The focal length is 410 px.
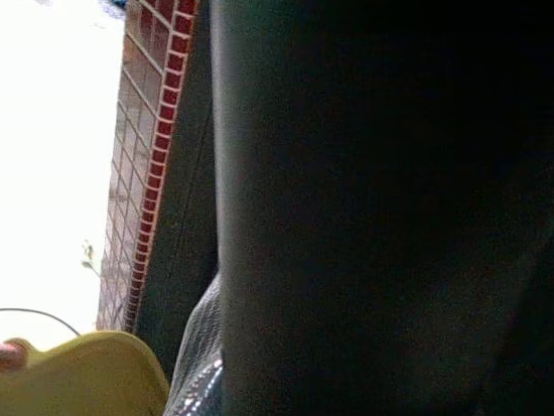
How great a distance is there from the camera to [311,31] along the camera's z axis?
50 mm

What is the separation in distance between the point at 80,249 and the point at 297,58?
1.137 metres

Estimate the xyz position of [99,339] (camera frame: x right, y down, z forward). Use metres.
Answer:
(-0.206, 0.152, 0.464)

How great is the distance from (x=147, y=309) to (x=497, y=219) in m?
0.660

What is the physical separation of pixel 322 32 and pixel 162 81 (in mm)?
416

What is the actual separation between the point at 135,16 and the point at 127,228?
0.295 m

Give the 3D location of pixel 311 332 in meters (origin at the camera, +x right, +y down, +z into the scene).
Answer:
(0.006, 0.020, 0.067)

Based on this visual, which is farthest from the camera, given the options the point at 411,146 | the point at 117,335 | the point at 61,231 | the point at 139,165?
the point at 61,231

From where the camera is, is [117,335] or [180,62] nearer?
[180,62]

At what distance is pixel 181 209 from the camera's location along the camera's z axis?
52.9 cm

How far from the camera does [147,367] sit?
492 mm

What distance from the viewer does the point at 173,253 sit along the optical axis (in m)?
0.584

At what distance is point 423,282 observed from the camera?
0.060 metres

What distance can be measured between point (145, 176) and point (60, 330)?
1.848 ft

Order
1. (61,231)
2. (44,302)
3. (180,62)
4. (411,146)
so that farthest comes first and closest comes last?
1. (61,231)
2. (44,302)
3. (180,62)
4. (411,146)

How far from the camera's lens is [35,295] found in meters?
0.917

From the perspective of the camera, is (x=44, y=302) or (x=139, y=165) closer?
(x=139, y=165)

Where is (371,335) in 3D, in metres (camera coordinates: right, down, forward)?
(0.015, 0.020, 0.065)

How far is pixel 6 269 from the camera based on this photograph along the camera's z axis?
0.945 metres

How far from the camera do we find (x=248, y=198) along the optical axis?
6.1 cm

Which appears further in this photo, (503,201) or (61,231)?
(61,231)

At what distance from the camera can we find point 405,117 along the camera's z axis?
0.173 ft

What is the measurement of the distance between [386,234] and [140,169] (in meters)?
0.518
